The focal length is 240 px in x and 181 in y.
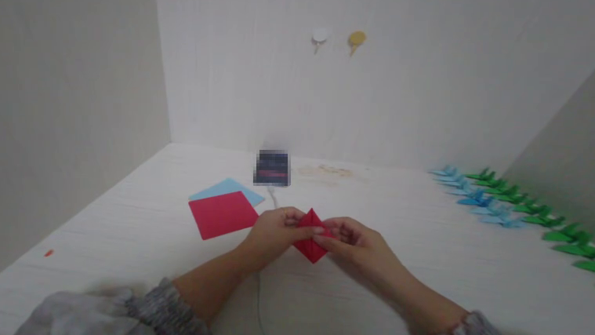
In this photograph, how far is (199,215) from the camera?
420mm

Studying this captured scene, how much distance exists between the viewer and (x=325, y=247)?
0.354 meters

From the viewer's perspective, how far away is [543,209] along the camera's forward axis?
1.940 feet

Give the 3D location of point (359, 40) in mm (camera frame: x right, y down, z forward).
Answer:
(121, -329, 457)

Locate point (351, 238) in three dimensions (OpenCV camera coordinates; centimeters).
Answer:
(6.8, 12.4, 38.4)

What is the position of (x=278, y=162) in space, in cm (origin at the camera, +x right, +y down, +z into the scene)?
(-5.1, -1.9, 62.6)

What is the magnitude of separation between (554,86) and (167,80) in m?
0.828

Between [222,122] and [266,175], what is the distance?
0.711ft

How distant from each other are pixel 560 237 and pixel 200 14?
863 mm

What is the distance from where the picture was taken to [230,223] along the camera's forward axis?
16.37 inches

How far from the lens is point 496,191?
26.68 inches

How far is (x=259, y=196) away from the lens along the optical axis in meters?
0.485

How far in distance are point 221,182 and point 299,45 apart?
40.5cm

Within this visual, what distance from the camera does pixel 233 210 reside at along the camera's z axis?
17.36 inches

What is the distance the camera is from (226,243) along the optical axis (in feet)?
1.262

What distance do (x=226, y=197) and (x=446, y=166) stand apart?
0.561 metres

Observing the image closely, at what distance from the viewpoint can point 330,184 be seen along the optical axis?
570 millimetres

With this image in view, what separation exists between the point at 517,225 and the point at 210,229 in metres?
0.555
